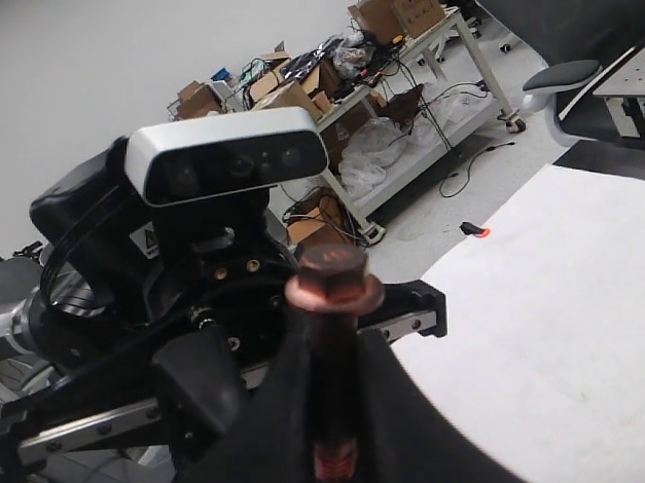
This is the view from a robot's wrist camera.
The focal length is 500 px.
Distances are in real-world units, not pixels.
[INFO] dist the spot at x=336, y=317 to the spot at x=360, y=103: 280.1 cm
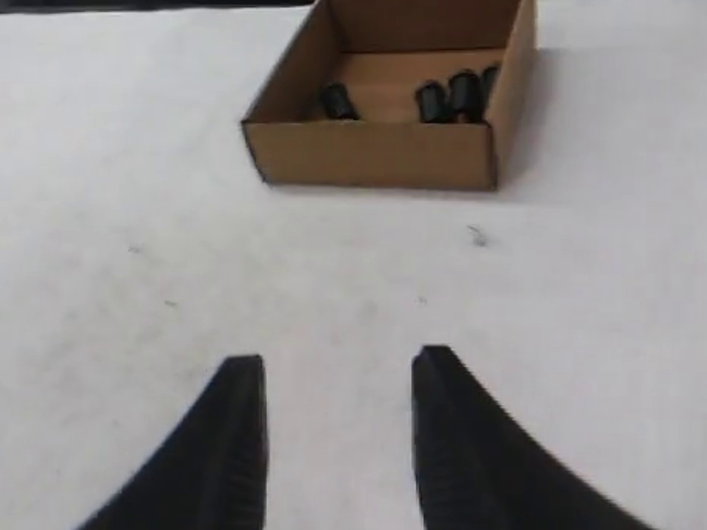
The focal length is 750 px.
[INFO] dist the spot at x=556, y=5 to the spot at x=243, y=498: 51.8 cm
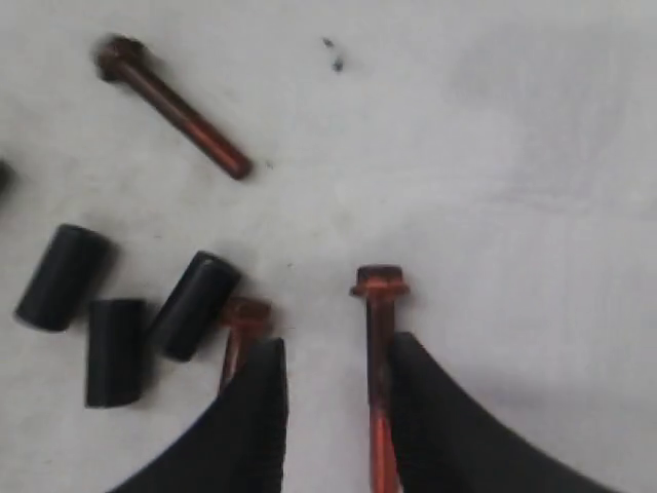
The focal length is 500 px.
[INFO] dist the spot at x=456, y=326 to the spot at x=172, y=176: 11.6 cm
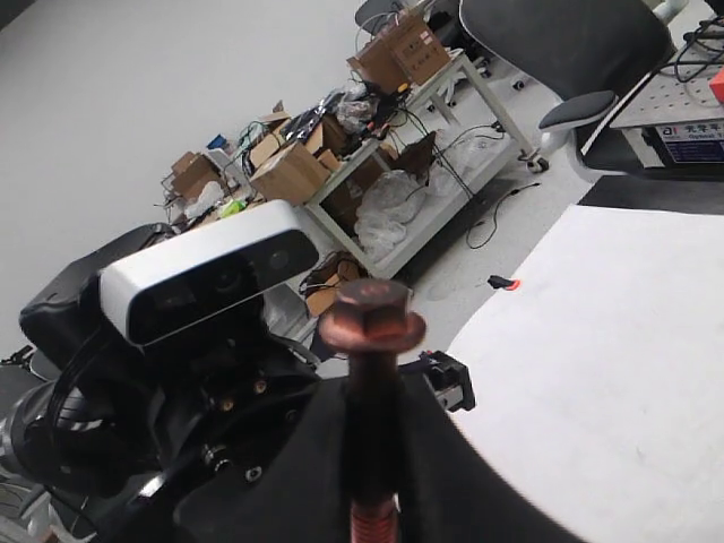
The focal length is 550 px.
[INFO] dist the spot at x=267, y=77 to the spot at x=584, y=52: 242.7 cm
